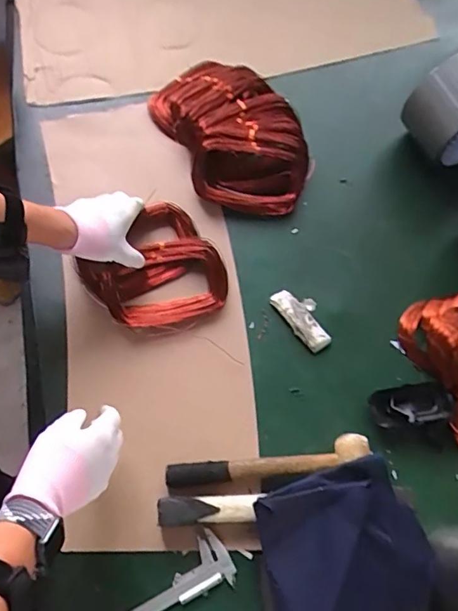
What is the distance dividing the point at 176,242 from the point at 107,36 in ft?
1.600

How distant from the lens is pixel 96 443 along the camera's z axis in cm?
50.8

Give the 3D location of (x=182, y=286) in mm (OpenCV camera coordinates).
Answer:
(-69, -28, 730)

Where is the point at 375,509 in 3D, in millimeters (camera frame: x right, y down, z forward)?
(176, 245, 586)

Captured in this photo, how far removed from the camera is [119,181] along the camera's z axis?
0.792m

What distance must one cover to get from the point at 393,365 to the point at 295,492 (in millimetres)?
243

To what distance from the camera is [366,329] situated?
2.407 feet

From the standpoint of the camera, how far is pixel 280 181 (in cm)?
79.0

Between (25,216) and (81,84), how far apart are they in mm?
423

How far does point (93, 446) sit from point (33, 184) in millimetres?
453

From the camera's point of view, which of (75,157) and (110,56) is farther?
(110,56)

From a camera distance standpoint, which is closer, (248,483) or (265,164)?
(248,483)

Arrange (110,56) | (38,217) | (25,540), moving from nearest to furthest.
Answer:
(25,540), (38,217), (110,56)

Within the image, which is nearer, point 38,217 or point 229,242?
point 38,217

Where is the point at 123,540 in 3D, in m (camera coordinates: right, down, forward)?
(-0.129, 0.287, 0.600)

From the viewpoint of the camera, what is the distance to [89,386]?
0.687 m

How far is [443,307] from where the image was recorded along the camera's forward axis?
0.736 metres

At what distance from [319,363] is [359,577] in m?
0.274

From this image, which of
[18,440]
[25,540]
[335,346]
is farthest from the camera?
[18,440]

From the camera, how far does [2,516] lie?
425 millimetres

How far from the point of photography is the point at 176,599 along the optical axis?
0.578 m

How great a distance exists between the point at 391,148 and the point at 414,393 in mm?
503

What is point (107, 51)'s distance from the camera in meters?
0.939
